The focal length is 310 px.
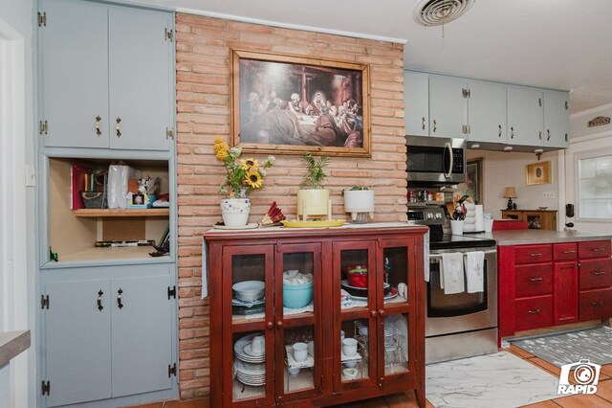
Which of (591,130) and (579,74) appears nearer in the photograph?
(579,74)

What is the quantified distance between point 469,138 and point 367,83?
56.0 inches

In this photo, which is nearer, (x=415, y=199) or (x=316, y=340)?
(x=316, y=340)

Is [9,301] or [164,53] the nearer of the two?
[9,301]

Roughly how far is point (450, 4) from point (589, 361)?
2.86 meters

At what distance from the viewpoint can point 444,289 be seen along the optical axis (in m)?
2.48

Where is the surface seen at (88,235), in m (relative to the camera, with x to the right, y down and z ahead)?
(-1.61, 0.23, 2.30)

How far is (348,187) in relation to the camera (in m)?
2.36

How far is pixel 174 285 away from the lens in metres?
2.03

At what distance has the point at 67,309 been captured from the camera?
187 centimetres

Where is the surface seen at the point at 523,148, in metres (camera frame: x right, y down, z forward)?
(2.48, -0.63, 3.53)

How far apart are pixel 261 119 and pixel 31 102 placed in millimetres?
1342

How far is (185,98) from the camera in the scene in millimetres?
2059

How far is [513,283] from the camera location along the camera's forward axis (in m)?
2.75

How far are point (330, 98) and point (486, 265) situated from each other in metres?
1.93

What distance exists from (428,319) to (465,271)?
50cm

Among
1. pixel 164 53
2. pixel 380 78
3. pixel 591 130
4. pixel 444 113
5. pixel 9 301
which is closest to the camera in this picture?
pixel 9 301

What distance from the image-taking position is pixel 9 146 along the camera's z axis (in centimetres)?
169

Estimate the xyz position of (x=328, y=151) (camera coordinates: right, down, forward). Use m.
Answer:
(0.17, -0.38, 2.28)

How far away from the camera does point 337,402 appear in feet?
5.92

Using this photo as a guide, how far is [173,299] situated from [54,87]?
1.48 meters

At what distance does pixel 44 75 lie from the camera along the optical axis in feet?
6.08

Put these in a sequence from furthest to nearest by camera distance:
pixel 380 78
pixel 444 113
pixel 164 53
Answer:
pixel 444 113 > pixel 380 78 > pixel 164 53
